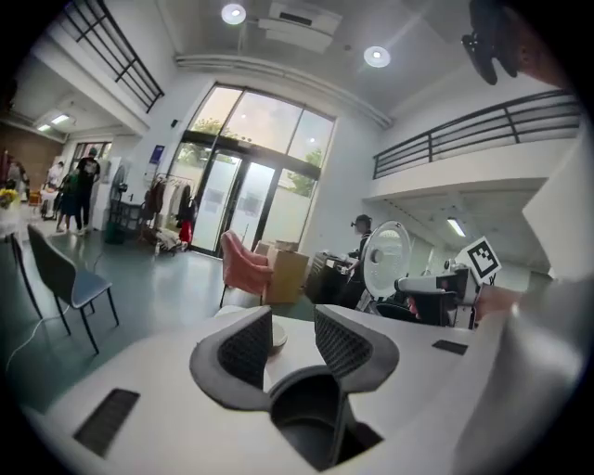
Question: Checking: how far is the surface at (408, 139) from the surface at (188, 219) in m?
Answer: 4.86

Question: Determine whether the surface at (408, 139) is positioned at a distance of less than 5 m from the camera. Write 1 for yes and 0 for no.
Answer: 1

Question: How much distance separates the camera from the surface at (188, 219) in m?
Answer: 2.36

